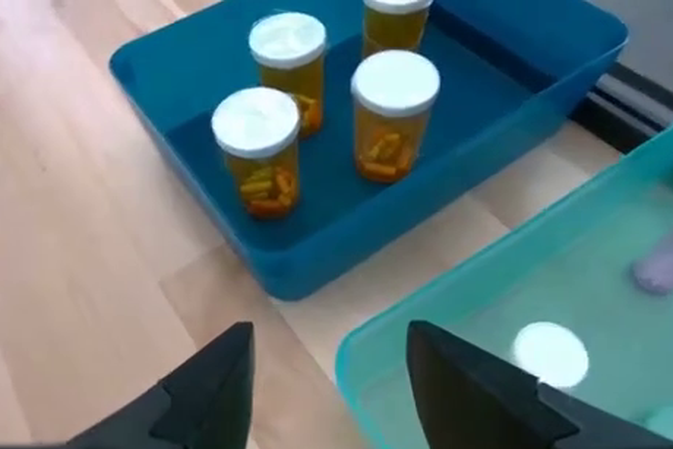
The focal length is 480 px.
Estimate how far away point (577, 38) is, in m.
0.290
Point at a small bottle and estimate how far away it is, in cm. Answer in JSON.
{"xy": [253, 122], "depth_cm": 24.4}
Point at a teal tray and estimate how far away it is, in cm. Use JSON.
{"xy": [670, 342], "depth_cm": 24.0}
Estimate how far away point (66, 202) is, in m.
0.319
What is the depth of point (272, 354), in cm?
25.3
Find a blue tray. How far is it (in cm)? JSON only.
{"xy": [514, 89], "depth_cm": 33.7}
